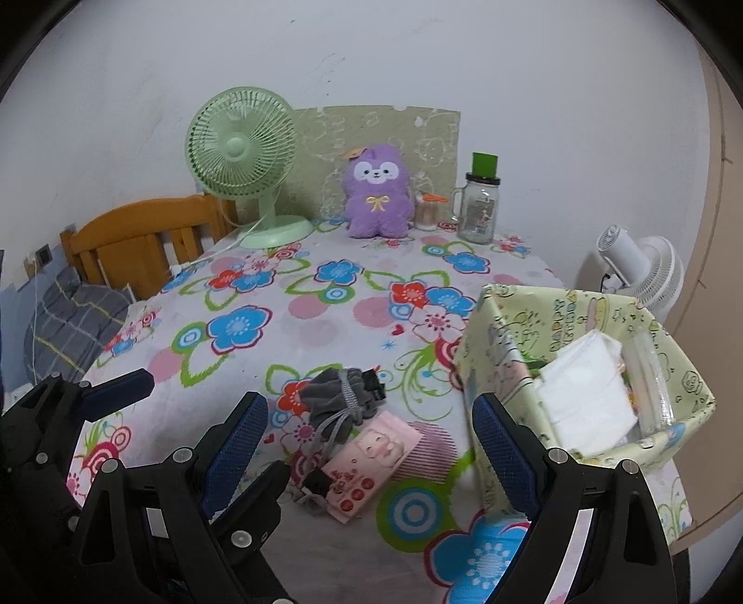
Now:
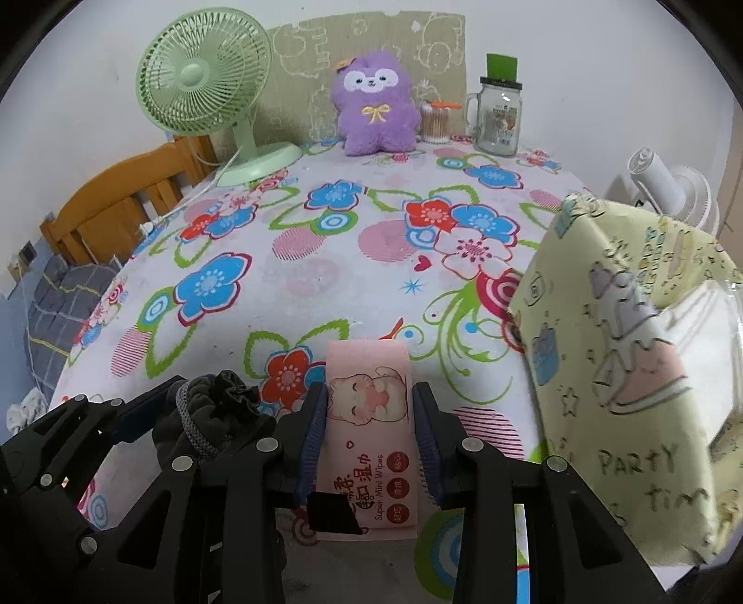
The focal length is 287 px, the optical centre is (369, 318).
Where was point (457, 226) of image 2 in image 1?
[428, 304]
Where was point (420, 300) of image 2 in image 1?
[393, 354]
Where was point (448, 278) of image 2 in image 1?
[415, 341]
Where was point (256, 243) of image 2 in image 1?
[275, 302]
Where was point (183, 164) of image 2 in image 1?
[207, 217]
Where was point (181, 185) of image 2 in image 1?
[202, 235]
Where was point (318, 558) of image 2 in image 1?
[308, 512]
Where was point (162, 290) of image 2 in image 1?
[195, 323]
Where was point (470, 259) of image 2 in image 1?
[434, 328]
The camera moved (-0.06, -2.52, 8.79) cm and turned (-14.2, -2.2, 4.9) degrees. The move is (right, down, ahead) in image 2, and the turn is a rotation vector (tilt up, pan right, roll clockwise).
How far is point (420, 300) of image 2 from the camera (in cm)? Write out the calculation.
Same point in image 1: (393, 354)
Lens distortion: small
With the camera's turn undone = (393, 354) rotated by (14.2, 2.2, -4.9) degrees = (404, 280)
Shift in y = 280 - 300 = -20 px
Pixels from centre = 280 - 318 = -38 px
Depth = (focal length × move down - pixels from centre × move ahead) / shift = (287 × (-2.52) - (-38) × 8.79) / (-20) = (-723.24 - (-334.02)) / (-20) = -389.22 / (-20) = 19.5 cm
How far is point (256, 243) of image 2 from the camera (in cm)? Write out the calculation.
Same point in image 1: (275, 302)
Lens distortion: too large to triangulate
Estimated depth ≈ 27.3 cm
